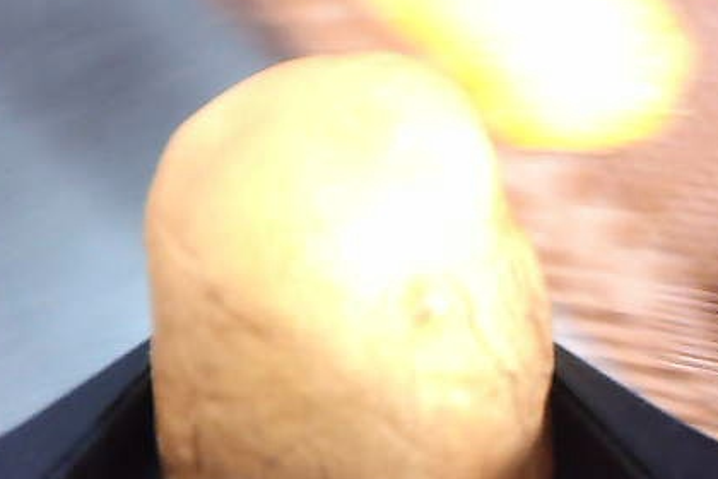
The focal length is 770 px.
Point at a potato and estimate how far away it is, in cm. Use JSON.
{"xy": [351, 348], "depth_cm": 8.4}
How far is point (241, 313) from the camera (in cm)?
8.5
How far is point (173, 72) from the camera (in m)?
0.317
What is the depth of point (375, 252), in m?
0.085
